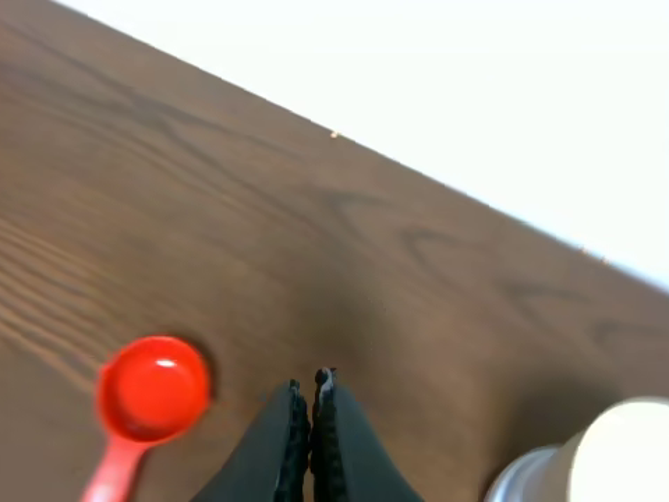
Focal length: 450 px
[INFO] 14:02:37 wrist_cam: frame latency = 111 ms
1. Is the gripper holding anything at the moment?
No, nothing
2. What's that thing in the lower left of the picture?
A red scoop or spoon
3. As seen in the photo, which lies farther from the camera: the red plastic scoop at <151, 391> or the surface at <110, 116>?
surface at <110, 116>
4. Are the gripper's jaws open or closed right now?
Closed, or very nearly
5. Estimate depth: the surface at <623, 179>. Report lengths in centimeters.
42.7
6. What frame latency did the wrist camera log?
The wrist camera logged a frame latency of 111 ms.
